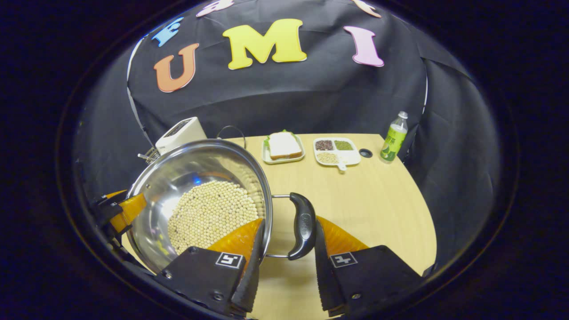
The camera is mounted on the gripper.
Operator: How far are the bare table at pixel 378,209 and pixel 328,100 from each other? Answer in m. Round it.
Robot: 0.57m
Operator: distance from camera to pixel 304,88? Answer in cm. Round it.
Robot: 56cm
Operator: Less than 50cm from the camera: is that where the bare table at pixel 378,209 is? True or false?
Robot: true
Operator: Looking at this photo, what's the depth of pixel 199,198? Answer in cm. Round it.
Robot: 21cm
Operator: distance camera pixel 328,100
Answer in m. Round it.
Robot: 0.60m
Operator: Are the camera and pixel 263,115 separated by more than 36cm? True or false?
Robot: true
